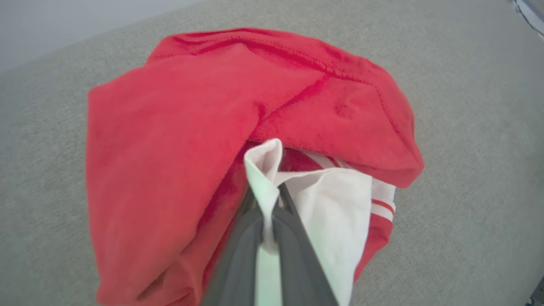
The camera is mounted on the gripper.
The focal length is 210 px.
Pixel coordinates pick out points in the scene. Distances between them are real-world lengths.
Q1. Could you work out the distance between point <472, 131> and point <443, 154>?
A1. I get 5.8 cm.

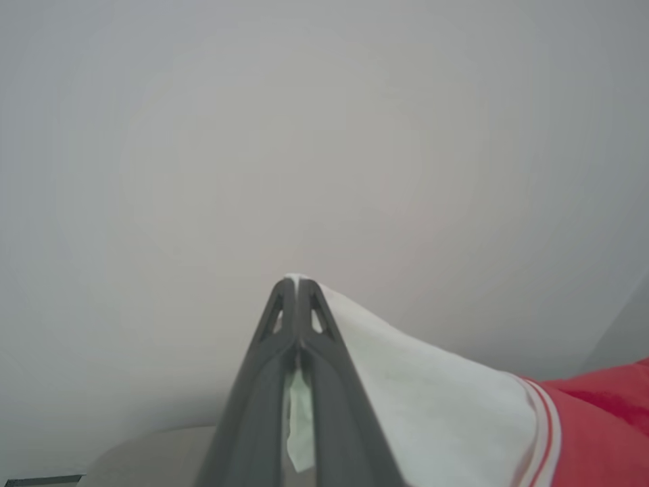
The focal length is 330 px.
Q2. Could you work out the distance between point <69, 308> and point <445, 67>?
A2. I get 58.0 cm.

